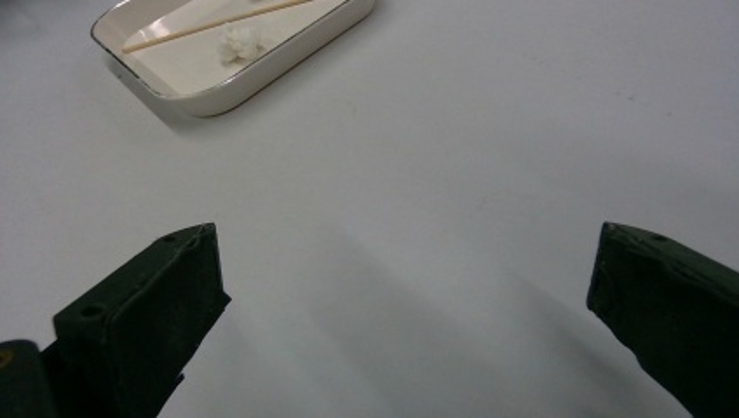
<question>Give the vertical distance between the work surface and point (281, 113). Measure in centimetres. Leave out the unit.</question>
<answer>0.0</answer>
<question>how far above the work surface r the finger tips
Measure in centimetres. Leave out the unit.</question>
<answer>2.0</answer>
